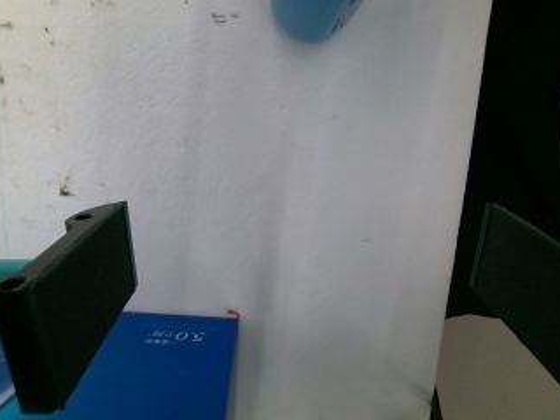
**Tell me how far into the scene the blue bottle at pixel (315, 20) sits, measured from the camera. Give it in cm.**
19.6 cm from the camera.

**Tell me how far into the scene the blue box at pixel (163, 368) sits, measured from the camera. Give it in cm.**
19.6 cm from the camera.

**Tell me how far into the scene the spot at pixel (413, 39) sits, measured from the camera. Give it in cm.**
23.1 cm from the camera.

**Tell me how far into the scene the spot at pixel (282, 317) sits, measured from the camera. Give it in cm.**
25.9 cm from the camera.

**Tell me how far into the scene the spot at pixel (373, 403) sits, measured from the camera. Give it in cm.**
27.3 cm from the camera.

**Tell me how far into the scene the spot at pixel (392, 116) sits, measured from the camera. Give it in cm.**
23.9 cm from the camera.

